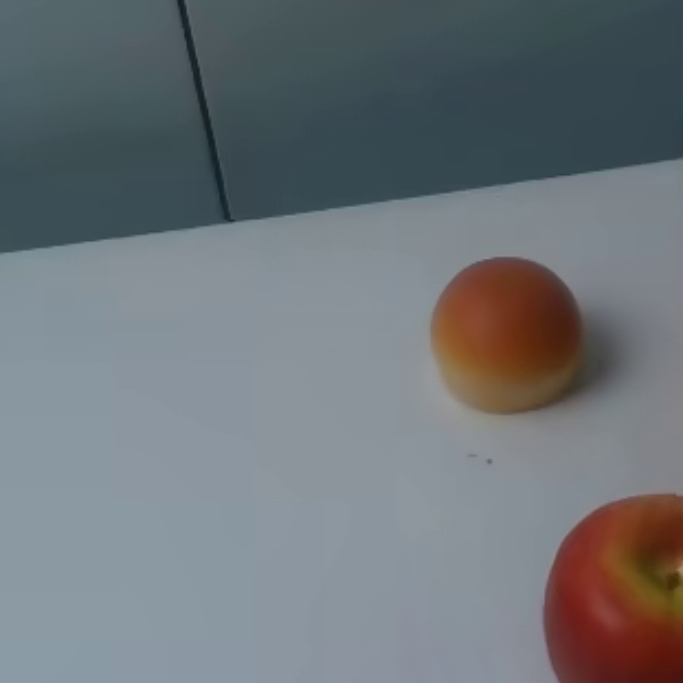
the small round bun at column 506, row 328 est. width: 2.6 inches
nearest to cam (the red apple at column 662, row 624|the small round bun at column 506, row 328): The red apple
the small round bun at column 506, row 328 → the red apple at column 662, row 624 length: 6.8 inches
